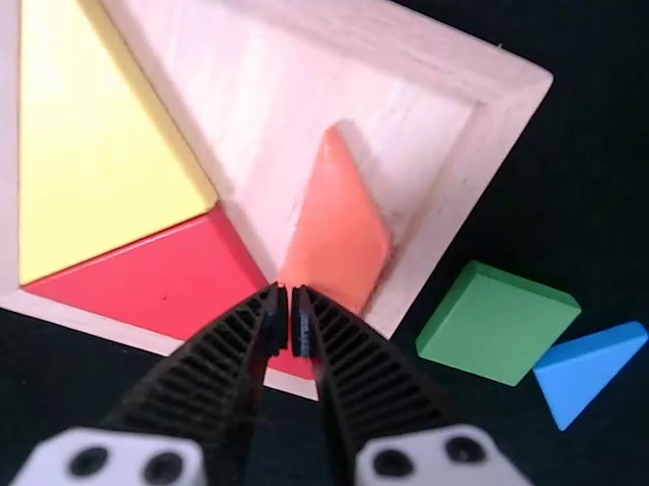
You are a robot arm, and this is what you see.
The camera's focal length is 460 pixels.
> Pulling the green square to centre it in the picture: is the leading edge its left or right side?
Left.
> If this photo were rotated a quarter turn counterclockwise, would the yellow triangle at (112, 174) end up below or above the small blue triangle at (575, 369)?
Below.
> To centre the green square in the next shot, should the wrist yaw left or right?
Right.
